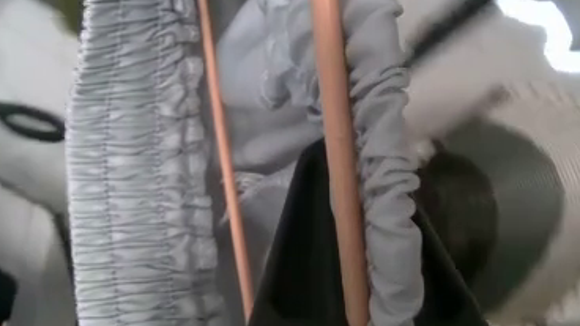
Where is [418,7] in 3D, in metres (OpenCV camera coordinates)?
(0.328, -0.396, 1.292)

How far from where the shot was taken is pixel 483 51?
131.6cm

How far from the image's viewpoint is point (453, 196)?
1.149 m

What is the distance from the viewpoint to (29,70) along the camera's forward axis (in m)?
1.028

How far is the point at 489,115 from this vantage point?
2.932ft

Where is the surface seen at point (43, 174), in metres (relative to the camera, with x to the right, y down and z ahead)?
(-0.475, 0.021, 0.990)

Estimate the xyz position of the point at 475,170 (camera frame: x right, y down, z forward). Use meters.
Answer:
(0.427, 0.018, 1.159)

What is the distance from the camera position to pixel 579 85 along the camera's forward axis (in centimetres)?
139.1

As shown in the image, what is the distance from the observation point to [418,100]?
123.6 cm

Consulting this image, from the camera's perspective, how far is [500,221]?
1.094 m

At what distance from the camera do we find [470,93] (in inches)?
50.58

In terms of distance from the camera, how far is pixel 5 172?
0.972m
